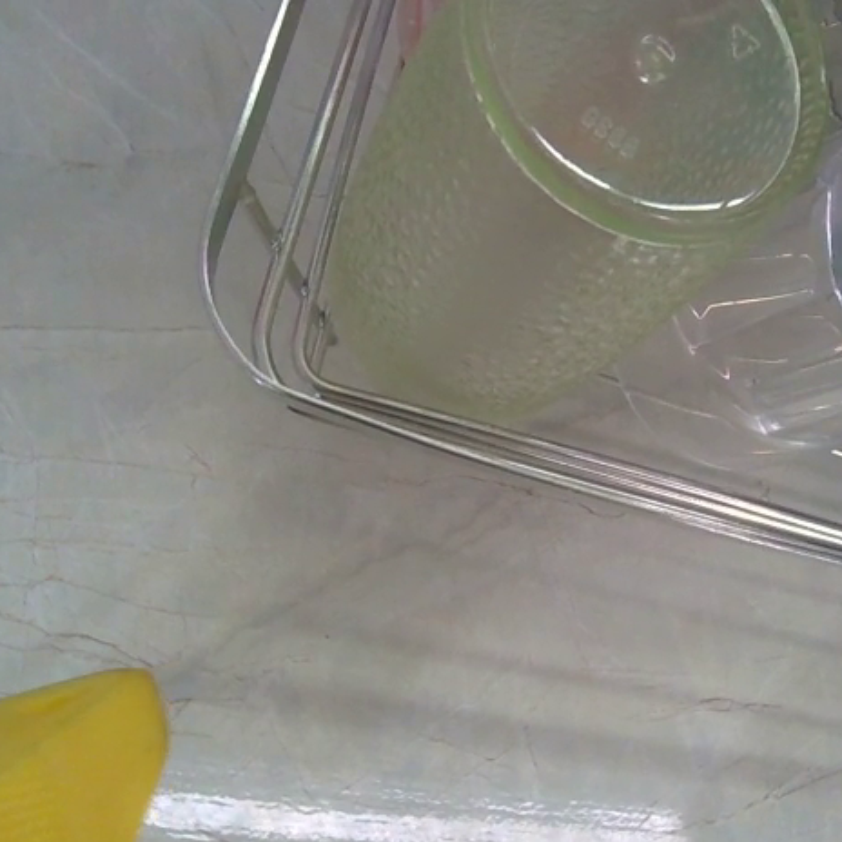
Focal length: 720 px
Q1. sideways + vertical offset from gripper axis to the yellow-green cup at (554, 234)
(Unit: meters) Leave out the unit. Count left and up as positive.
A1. (-0.006, +0.053)

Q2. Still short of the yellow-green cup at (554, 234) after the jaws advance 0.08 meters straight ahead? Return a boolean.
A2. false

